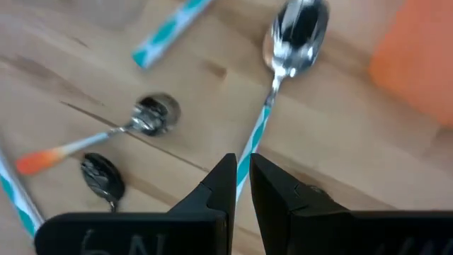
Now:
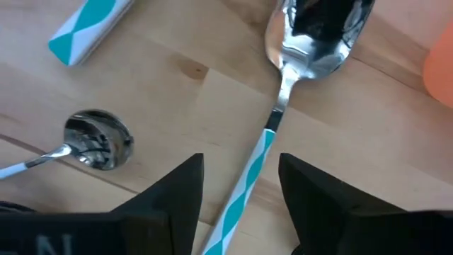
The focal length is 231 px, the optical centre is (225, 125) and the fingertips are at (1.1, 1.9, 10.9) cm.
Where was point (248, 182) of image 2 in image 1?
[253, 144]
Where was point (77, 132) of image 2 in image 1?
[144, 108]
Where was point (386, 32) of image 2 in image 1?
[342, 43]
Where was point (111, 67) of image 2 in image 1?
[167, 70]
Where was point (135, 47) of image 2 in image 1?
[182, 57]
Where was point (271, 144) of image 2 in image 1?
[268, 116]
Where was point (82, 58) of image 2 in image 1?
[152, 63]
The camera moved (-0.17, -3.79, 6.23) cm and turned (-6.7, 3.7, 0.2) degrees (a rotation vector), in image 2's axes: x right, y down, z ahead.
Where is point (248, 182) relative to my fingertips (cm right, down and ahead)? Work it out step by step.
In image 1: (253, 144)
Lens distortion: small
Corrected for the turn = (253, 144) rotated by (6.7, -3.7, -0.2) degrees = (238, 117)
Parallax in y = 117 - 182 = -65 px
Pixels from centre = 117 - 125 = -8 px
Depth = (focal length * move down - pixels from centre * move ahead) / parallax = (231 * (-3.79) - (-8) * 6.23) / (-65) = (-875.49 - (-49.84)) / (-65) = -825.65 / (-65) = 12.7 cm
Right of the camera = (x - centre x) * depth / focal length = (248 - 225) * 12.7 / 231 = 1.3 cm
Down from the camera = (y - centre y) * depth / focal length = (182 - 125) * 12.7 / 231 = 3.1 cm
Offset = (right, down, depth) - fingertips = (1.3, 3.1, 12.7) - (1.1, 1.9, 10.9) = (0.2, 1.2, 1.8) cm
If I closed now, would that point be between the fingertips? no
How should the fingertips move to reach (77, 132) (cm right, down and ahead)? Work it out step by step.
In image 1: (144, 108)
Lens distortion: small
Corrected for the turn = (144, 108) rotated by (6.7, -3.7, -0.2) degrees = (125, 80)
Parallax in y = 80 - 132 = -52 px
Pixels from centre = 80 - 125 = -45 px
Depth = (focal length * move down - pixels from centre * move ahead) / parallax = (231 * (-3.79) - (-45) * 6.23) / (-52) = (-875.49 - (-280.35)) / (-52) = -595.14 / (-52) = 11.4 cm
Right of the camera = (x - centre x) * depth / focal length = (77 - 225) * 11.4 / 231 = -7.3 cm
Down from the camera = (y - centre y) * depth / focal length = (132 - 125) * 11.4 / 231 = 0.3 cm
Offset = (right, down, depth) - fingertips = (-7.3, 0.3, 11.4) - (1.1, 1.9, 10.9) = (-8.4, -1.6, 0.5) cm
If I closed now, would that point be between the fingertips? no
